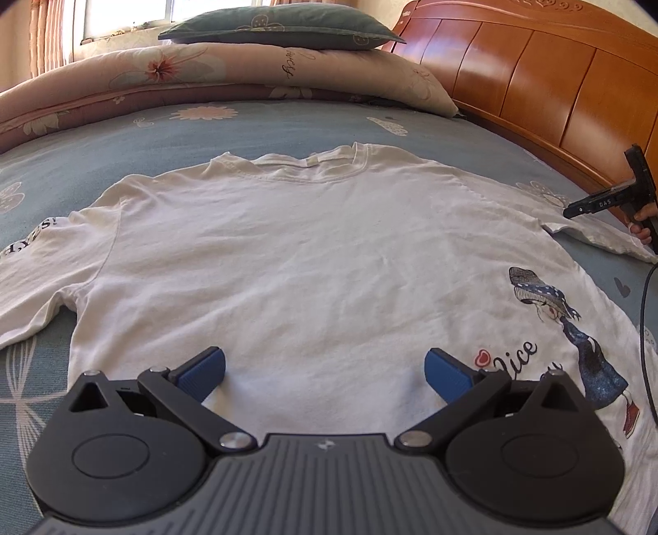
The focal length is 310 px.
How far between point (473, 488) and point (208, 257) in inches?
8.07

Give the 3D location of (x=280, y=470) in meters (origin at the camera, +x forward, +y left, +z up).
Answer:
(0.053, 0.009, -0.039)

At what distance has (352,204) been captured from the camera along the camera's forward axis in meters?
0.287

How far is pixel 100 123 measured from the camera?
1.688 ft

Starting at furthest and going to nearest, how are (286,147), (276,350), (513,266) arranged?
(286,147)
(513,266)
(276,350)

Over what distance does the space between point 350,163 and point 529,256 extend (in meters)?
0.235

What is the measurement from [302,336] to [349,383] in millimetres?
38

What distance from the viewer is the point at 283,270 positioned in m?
0.205

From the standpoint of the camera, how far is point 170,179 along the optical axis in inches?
11.34

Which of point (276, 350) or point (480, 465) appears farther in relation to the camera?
point (276, 350)

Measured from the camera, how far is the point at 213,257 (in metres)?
0.207

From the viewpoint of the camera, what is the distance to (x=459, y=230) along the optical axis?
10.76 inches

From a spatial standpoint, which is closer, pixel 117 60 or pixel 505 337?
pixel 505 337

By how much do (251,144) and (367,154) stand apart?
0.162m

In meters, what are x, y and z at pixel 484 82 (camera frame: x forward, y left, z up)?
(0.837, -0.575, 0.706)

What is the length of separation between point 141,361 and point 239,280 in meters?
0.083

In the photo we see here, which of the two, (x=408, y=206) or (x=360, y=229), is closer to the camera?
(x=360, y=229)

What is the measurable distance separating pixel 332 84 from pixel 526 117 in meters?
0.620

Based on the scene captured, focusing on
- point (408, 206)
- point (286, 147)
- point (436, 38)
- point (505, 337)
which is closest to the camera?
point (505, 337)

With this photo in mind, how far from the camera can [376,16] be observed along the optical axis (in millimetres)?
1534

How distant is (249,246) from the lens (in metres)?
0.222

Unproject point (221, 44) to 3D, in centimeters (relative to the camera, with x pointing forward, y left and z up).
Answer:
(59.2, 27.3, 60.7)

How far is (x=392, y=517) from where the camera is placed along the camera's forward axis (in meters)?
0.041
